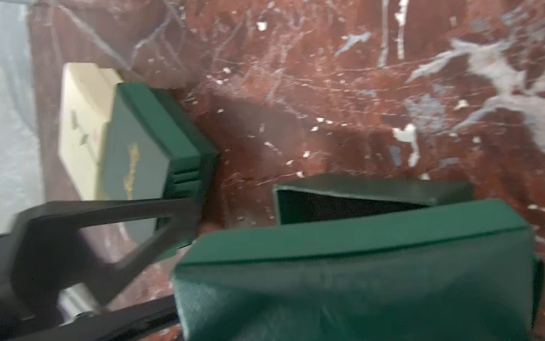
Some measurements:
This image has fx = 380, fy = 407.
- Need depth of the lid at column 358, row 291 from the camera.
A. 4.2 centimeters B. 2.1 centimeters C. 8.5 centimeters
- C
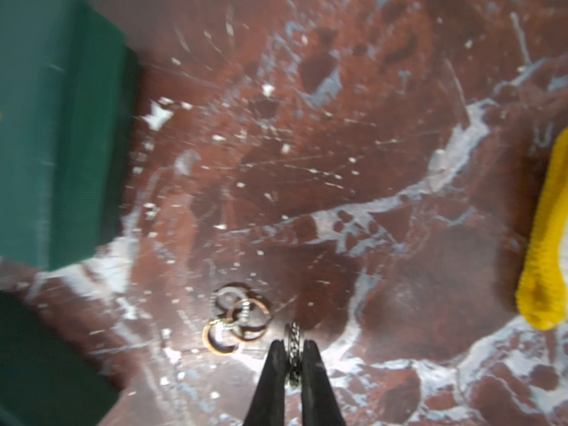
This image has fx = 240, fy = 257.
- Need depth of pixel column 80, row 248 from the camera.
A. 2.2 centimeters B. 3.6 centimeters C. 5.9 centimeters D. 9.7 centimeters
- D
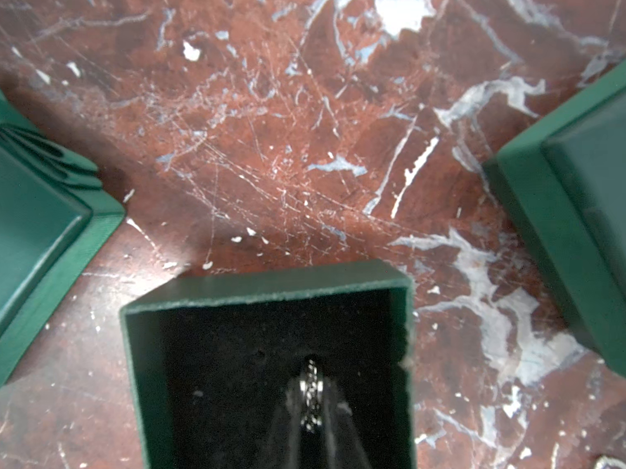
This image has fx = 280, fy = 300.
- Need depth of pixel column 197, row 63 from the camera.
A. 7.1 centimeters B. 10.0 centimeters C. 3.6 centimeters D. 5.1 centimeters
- B
